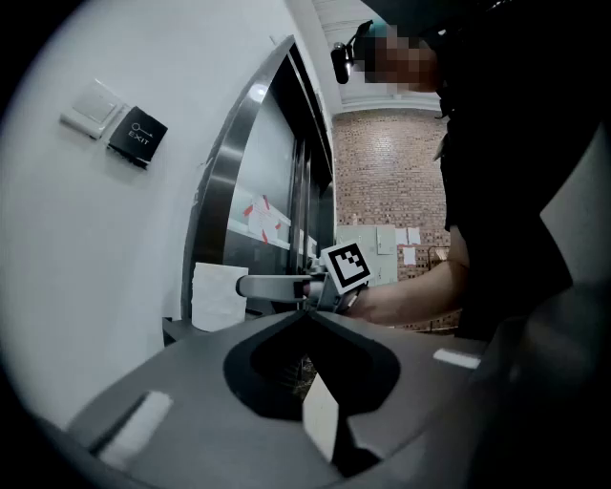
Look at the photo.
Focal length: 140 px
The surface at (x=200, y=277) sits 18.0 cm from the camera.
